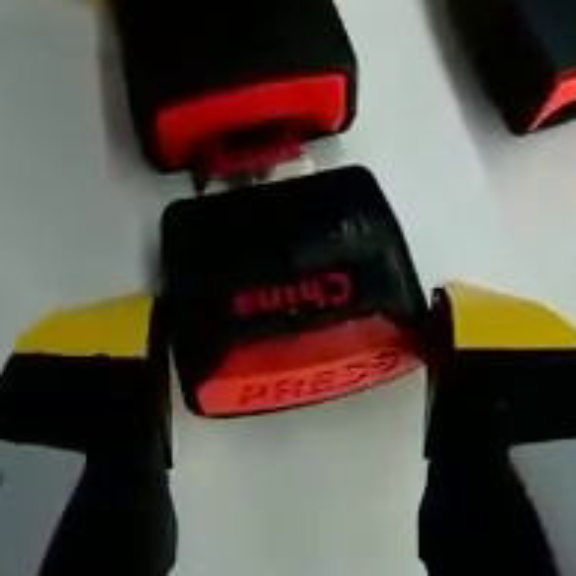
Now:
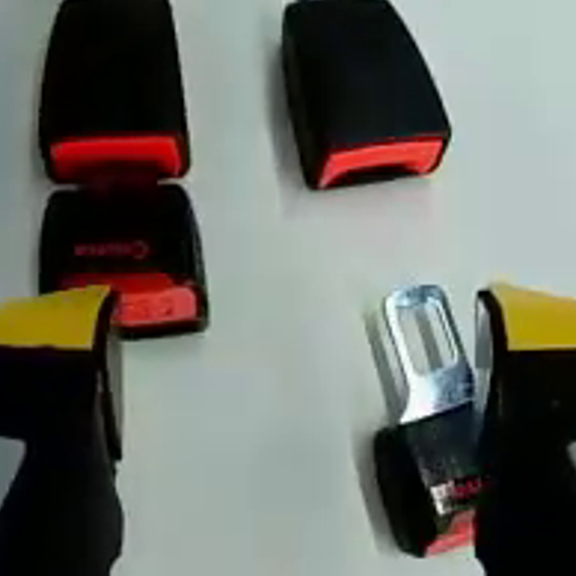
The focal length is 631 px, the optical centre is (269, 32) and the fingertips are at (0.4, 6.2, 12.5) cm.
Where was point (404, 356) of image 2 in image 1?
out of view
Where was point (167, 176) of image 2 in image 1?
[328, 137]
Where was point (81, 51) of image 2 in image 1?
out of view
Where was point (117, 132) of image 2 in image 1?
[248, 80]
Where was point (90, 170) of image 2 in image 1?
[214, 141]
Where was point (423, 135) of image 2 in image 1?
out of view
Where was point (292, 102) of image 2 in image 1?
[463, 21]
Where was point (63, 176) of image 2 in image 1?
[173, 154]
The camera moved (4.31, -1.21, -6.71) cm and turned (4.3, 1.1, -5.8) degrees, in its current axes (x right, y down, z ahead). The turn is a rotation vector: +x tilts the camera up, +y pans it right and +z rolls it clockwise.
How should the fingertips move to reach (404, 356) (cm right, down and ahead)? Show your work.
Same point in image 1: out of view, so can't triangulate
Depth ≈ 18.5 cm
Right of the camera ≈ 4.4 cm
Down from the camera ≈ 10.7 cm
From the fingertips = (right, down, depth) - fingertips = (4.4, 10.7, 18.5) - (0.4, 6.2, 12.5) = (4.0, 4.5, 6.0) cm
Is that point where the fingertips would close? no
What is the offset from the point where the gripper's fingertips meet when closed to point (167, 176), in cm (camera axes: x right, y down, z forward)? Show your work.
Same point in image 1: (328, 137)
Lens distortion: small
With the camera's turn undone = (328, 137) rotated by (-4.3, -1.1, 5.8) degrees = (303, 191)
Disparity in x = 303 - 167 = 136 px
Pixels from centre = 303 - 269 = 34 px
Depth = (focal length · move right - pixels from centre · move ahead) / disparity = (631 · 4.31 - 34 · (-6.71)) / 136 = (2719.61 - (-228.14)) / 136 = 2947.75 / 136 = 21.7 cm
Right of the camera ≈ -3.6 cm
Down from the camera ≈ 5.1 cm
From the fingertips = (right, down, depth) - fingertips = (-3.6, 5.1, 21.7) - (0.4, 6.2, 12.5) = (-4.0, -1.1, 9.2) cm
Is that point where the fingertips would close? no
